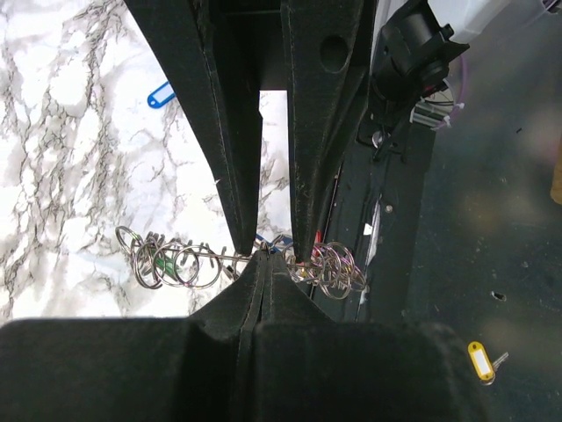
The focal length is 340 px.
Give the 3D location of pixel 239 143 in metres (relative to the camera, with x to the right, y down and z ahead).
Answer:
(-0.016, -0.026, 0.126)

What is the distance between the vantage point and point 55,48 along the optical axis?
0.44m

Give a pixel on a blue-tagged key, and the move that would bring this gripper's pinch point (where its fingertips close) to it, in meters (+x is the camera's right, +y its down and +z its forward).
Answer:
(160,95), offset (-0.156, -0.176, 0.301)

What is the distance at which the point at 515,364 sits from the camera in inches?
18.19

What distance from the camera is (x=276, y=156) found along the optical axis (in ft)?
1.52

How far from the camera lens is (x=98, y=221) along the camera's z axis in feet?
1.35

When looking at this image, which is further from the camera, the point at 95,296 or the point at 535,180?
the point at 535,180

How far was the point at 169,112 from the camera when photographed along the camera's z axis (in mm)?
451

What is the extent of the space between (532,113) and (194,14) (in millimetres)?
627

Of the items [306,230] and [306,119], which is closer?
[306,119]

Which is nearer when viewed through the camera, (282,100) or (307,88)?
(307,88)

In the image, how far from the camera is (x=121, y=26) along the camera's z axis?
463 millimetres

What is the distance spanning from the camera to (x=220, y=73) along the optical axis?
0.11 metres

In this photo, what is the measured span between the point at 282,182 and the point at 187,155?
0.420 feet

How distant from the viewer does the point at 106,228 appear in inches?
16.21

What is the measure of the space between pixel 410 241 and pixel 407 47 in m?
0.24

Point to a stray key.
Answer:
(479, 360)

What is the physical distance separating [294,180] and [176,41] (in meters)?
0.06

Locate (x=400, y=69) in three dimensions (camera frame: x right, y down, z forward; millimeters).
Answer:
(141, -176, 411)
